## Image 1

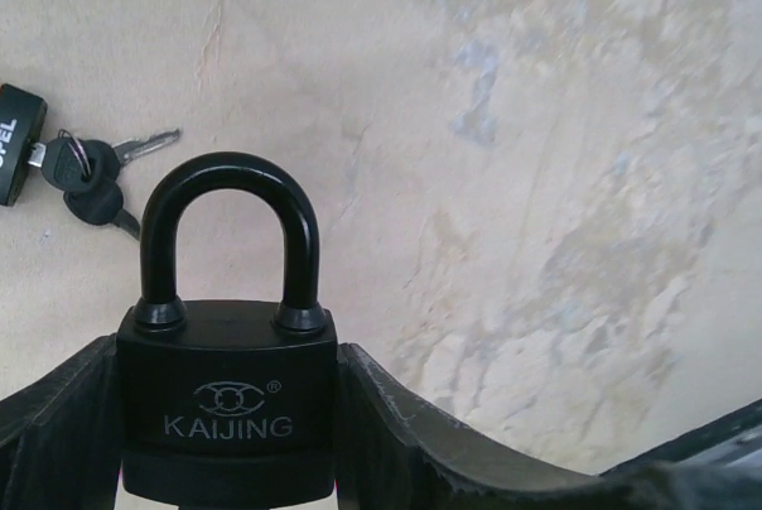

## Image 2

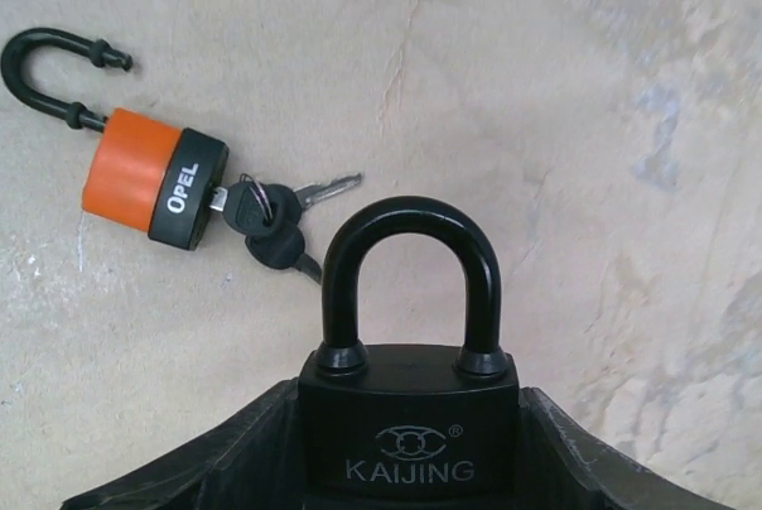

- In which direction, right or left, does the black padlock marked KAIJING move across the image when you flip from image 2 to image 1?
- Left.
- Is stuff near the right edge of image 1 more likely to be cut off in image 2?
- Yes.
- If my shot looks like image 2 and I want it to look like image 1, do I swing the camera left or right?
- Right.
